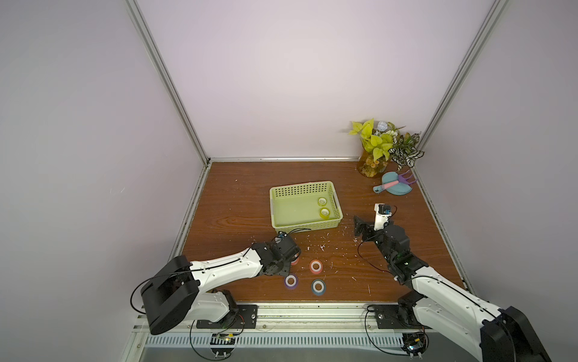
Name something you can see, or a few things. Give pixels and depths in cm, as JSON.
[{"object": "pink purple toy rake", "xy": [401, 179], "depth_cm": 113.3}, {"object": "amber vase with flowers", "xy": [370, 167], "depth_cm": 110.4}, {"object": "green leafy plant", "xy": [400, 149], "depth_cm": 91.3}, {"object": "blue tape roll", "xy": [318, 286], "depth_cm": 81.3}]
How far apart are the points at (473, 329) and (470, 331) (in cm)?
5.3
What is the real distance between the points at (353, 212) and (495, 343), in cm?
65.1
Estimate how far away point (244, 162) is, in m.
1.24
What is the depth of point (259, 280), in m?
0.83
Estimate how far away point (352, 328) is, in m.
0.74
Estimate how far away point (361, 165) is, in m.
1.16
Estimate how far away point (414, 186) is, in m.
1.12
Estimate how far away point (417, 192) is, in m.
1.11
